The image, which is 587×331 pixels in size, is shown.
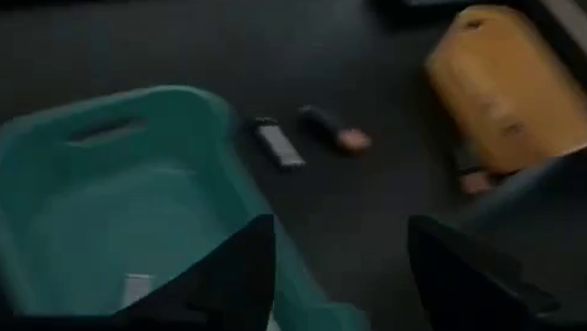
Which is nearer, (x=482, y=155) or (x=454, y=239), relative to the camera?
(x=454, y=239)

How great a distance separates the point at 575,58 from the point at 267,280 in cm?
62.3

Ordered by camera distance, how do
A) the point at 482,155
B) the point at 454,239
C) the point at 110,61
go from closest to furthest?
the point at 454,239
the point at 110,61
the point at 482,155

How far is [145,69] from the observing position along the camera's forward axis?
0.262m

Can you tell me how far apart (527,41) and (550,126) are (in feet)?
0.289

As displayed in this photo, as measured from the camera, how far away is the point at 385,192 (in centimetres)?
29.2

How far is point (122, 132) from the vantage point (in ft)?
0.629

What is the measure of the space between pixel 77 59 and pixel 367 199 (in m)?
0.212

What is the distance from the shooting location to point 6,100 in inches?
8.59

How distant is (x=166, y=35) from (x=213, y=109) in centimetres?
11.9

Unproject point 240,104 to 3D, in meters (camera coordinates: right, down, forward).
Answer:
(-0.037, -0.043, 0.278)

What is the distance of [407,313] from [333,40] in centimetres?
23.6

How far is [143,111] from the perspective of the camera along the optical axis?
18.8cm

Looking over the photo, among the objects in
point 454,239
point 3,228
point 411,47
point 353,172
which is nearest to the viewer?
point 454,239

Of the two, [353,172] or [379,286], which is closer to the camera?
[379,286]

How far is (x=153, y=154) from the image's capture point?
0.215 meters

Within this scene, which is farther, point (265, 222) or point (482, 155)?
point (482, 155)

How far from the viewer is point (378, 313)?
243mm

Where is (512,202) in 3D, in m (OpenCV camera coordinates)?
(0.197, 0.033, 0.345)

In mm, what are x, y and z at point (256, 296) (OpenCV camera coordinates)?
(-8, 27, 81)

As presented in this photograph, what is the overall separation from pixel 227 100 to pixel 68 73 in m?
0.098

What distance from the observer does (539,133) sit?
0.380 m

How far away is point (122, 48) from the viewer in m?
0.263
